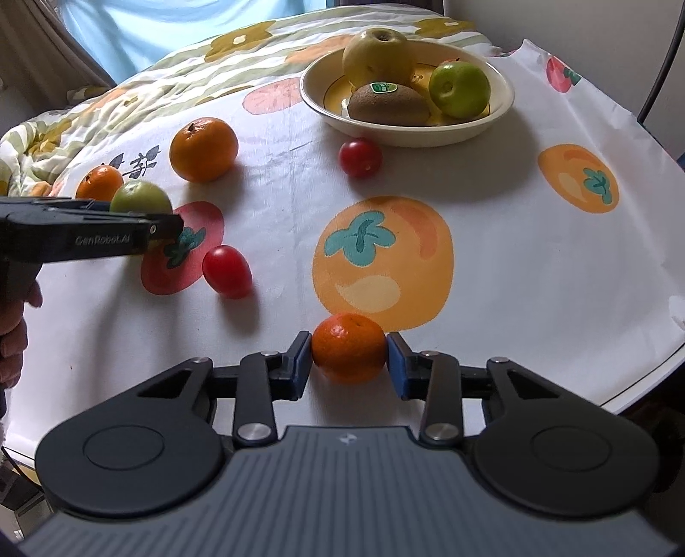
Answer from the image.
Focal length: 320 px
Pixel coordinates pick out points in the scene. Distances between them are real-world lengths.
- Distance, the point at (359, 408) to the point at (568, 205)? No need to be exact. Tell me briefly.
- My estimate is 21 cm.
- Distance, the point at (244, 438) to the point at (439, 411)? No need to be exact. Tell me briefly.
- My estimate is 4 cm.
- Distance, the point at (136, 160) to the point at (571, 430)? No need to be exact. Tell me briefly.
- My estimate is 42 cm.
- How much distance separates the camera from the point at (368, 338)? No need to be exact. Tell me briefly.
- Roughly 13 cm from the viewpoint.
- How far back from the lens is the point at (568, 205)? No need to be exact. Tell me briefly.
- That's 20 cm.
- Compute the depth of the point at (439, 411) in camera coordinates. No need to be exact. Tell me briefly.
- Somewhere near 6 cm.
